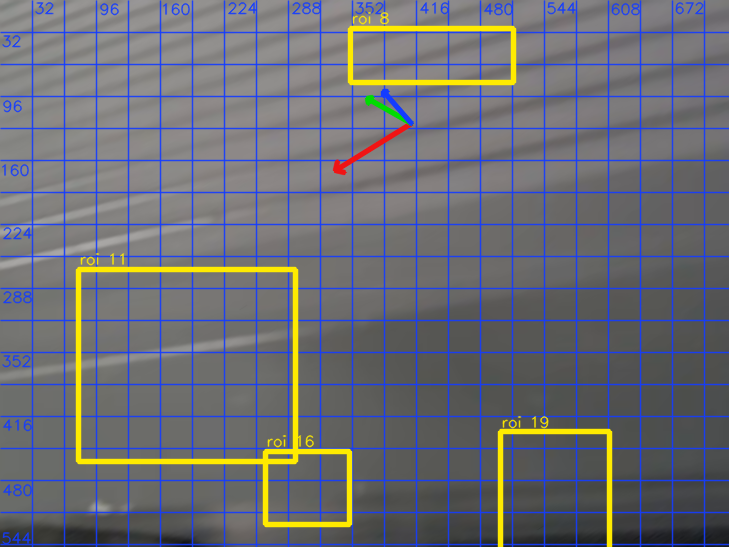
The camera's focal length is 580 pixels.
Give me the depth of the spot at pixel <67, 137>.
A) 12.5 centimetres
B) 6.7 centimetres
B
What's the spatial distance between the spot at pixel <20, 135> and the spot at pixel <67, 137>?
0.8 centimetres
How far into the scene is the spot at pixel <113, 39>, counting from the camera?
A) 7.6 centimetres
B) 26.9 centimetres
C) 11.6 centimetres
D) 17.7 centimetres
A
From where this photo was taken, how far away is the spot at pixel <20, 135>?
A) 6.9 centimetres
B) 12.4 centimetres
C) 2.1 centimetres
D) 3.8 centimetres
A
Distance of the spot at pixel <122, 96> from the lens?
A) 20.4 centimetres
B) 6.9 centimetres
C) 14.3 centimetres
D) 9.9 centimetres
B
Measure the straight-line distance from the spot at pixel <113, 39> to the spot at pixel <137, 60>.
0.7 centimetres
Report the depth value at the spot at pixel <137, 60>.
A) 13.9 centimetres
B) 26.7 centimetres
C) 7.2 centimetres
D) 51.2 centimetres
C
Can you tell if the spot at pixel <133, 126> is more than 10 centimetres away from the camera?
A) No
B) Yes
A
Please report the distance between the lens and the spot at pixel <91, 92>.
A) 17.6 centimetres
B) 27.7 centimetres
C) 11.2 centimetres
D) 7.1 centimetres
D
